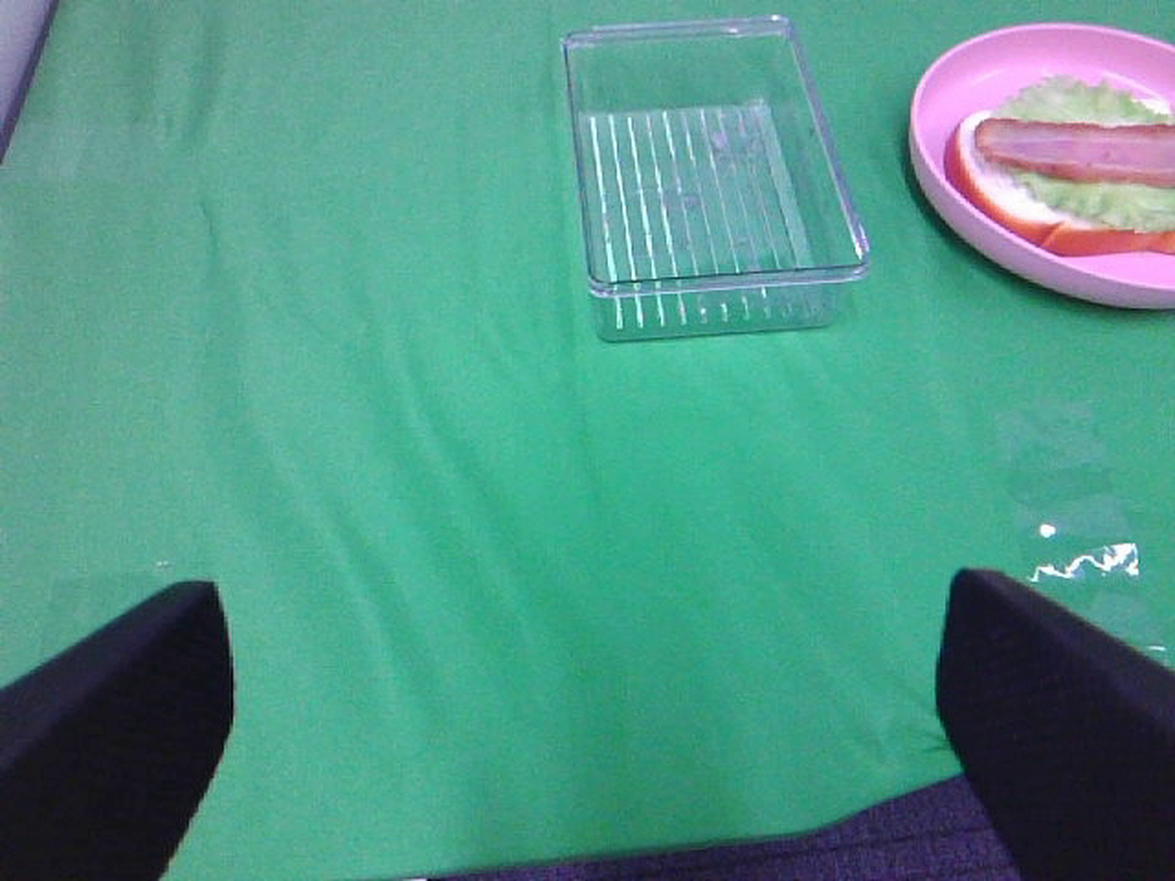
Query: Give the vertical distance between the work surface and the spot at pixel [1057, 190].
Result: It's 2.9 centimetres up.
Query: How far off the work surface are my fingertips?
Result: The drop is 25.0 centimetres.
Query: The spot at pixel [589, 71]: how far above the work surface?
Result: It's 2.5 centimetres up.
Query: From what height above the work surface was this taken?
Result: The camera is at 36.9 centimetres.
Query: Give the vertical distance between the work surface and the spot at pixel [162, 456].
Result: Its height is 0.0 centimetres.
